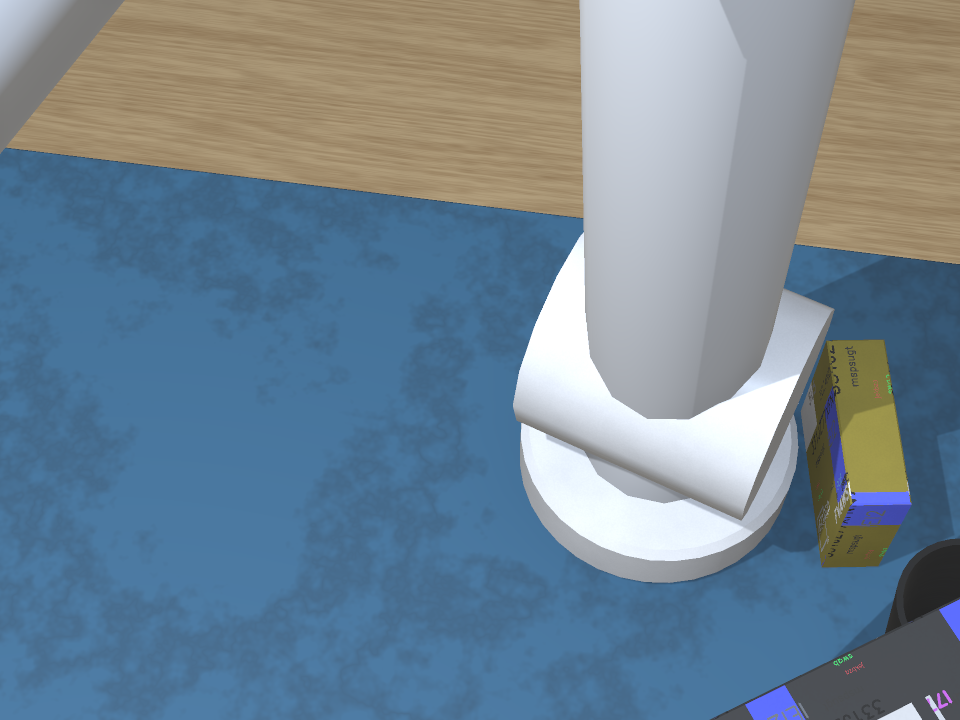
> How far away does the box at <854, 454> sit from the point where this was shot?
About 76.2cm
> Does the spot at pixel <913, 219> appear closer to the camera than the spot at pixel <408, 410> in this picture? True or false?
False
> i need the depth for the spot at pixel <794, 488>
About 83.5cm
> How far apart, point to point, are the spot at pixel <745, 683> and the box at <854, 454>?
About 12.2cm
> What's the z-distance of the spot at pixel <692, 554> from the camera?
About 78.2cm
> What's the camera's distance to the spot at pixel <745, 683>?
About 78.4cm
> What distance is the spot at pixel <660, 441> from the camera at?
About 71.8cm
